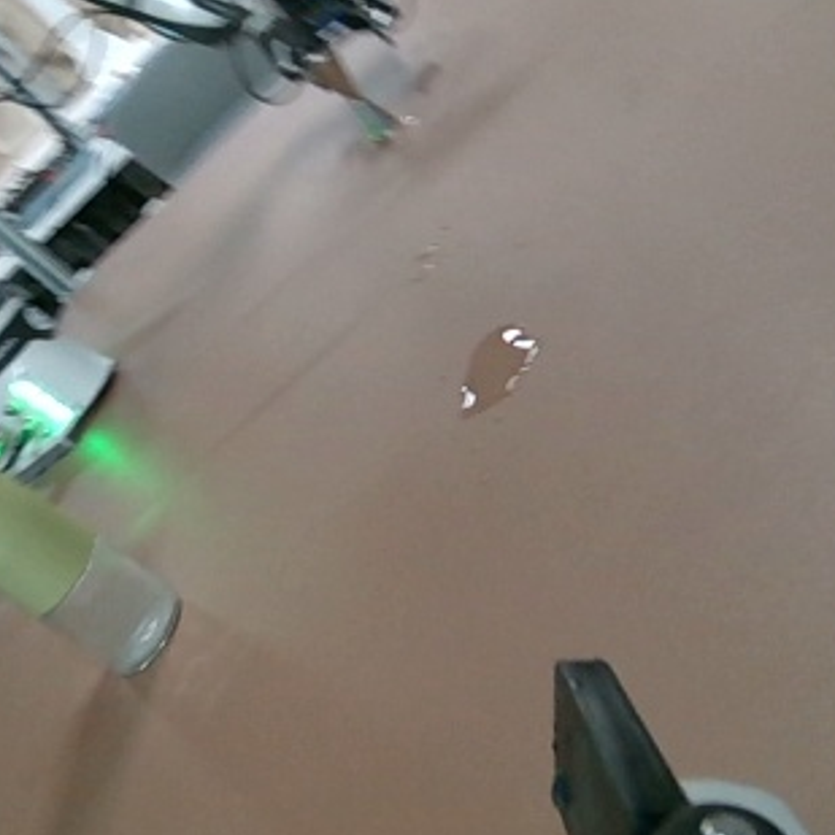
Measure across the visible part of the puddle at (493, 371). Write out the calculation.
Real span ≈ 7.0 cm
Opposite edges: (464, 415), (521, 330)
Span in the image = √((521 - 464)² + (415 - 330)²) = 102 px
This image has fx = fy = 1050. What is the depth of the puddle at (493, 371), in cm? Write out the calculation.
Distance = focal length × real span / span in the image = 1050 × 7.0 / 102 = 72.1 cm
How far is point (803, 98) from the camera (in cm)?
64.7
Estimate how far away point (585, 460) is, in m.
0.57
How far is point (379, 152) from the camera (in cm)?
120.3
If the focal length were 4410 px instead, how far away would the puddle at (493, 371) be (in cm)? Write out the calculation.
Distance = focal length × real span / span in the image = 4410 × 7.0 / 102 = 302.6 cm
